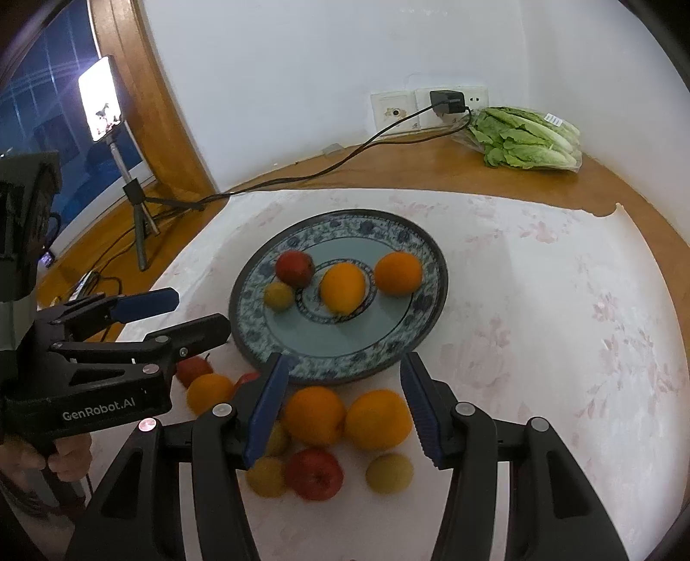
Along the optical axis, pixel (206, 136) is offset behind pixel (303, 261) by 162 mm.
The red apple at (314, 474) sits 107 mm from the camera.
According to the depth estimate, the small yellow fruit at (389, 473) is 108 mm from the camera.
